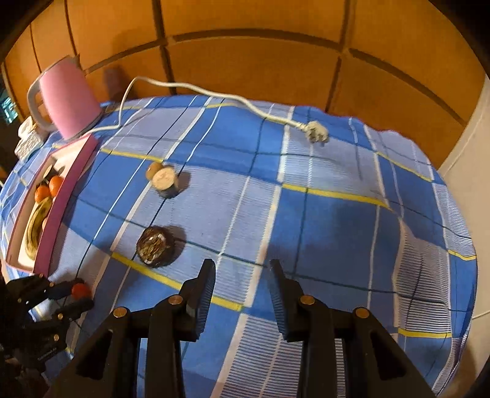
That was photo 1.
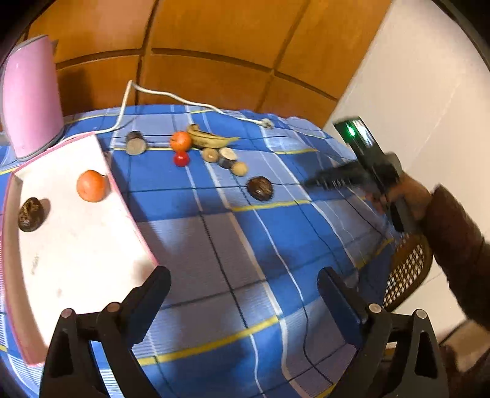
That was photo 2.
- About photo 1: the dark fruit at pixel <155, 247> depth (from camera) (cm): 17.3
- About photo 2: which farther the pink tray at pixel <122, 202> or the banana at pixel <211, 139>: banana
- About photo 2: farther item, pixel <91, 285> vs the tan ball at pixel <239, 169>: tan ball at pixel <239, 169>
